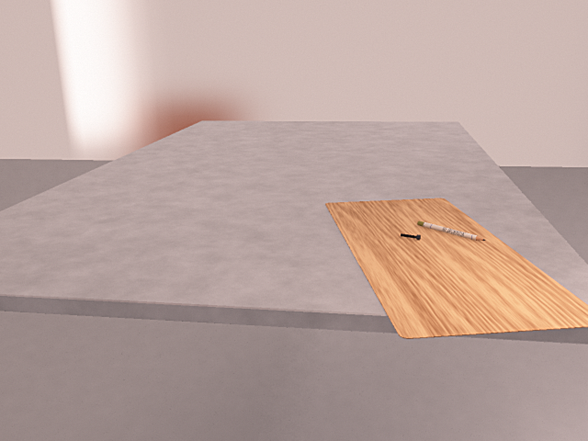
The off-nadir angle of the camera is 73 degrees.
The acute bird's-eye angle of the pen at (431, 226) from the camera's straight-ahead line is 42 degrees.
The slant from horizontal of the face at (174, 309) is 88 degrees.
